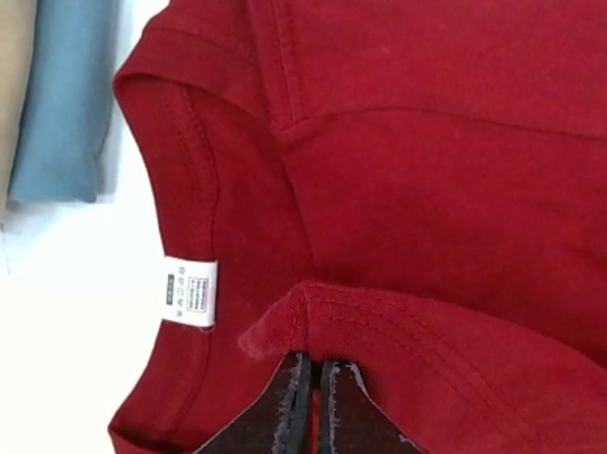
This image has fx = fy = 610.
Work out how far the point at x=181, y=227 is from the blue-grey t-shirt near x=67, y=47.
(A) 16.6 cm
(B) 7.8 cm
B
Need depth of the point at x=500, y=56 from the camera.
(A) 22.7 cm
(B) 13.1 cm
A
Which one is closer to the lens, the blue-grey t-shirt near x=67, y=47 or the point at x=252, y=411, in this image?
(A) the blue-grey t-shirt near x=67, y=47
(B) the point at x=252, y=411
B
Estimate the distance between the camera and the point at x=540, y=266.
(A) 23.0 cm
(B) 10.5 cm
A
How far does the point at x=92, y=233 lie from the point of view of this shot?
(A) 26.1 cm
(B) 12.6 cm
A
